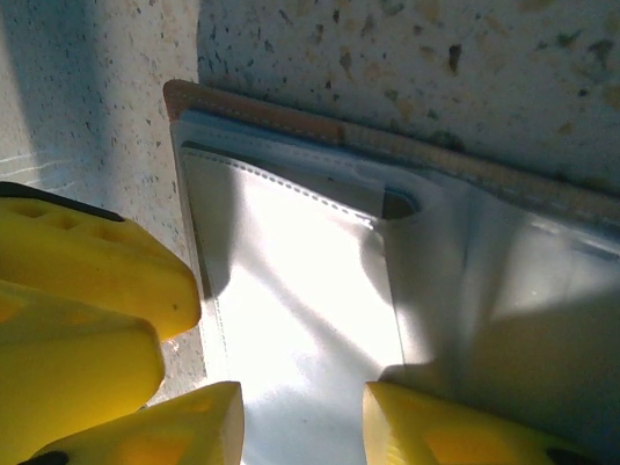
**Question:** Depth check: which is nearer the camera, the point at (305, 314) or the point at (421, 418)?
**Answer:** Closer: the point at (421, 418)

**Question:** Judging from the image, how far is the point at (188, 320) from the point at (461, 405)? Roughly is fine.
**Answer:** roughly 7 cm

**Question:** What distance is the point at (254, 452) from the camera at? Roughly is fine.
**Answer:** Its depth is about 16 cm.

